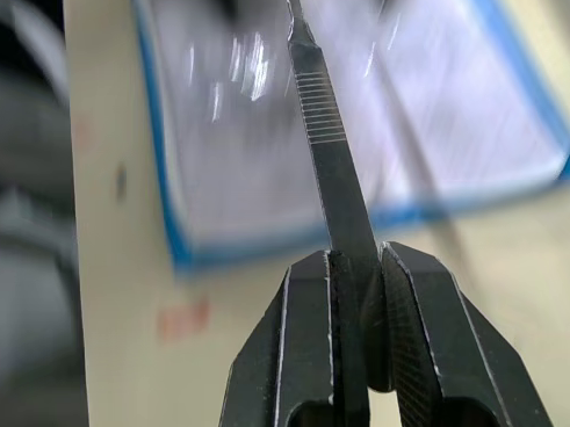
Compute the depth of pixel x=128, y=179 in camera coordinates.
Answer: 20.3 centimeters.
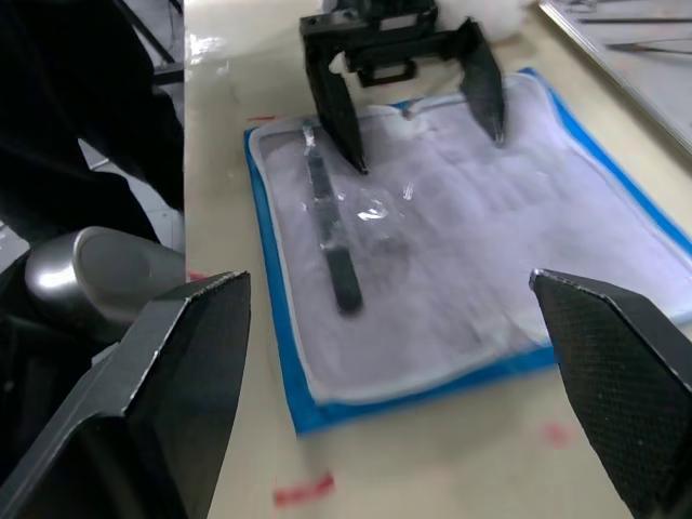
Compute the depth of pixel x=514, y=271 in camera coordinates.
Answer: 18.1 centimeters.
